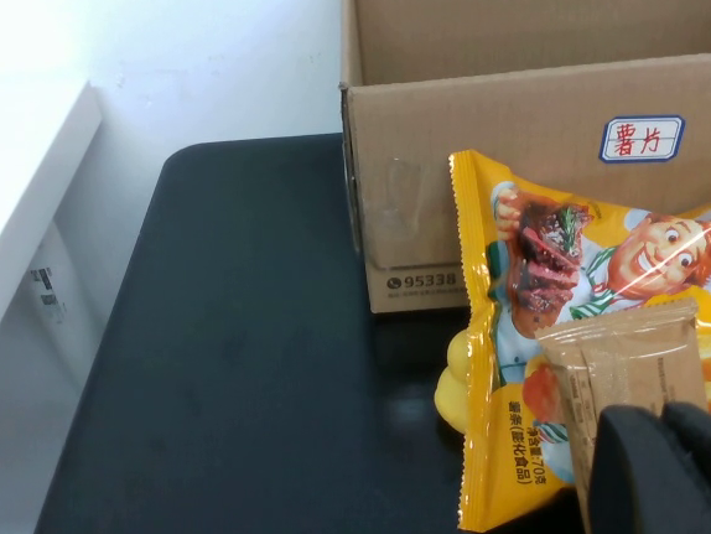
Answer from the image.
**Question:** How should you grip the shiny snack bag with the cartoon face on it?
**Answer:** Pinch it gently by a sealed edge so you don't crush the contents or burst the bag.

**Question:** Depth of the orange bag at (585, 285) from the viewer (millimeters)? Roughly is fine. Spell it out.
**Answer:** three hundred thirteen millimetres

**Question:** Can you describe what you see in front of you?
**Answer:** A dark tabletop stands against a pale wall, with an open cardboard box at the back bearing a white label with red Chinese characters. In front of the box are a bright yellow snack bag, a brown packet and a partly hidden yellow rounded object. Dark gripper fingers show at the lower right, and a white surface is at the left.

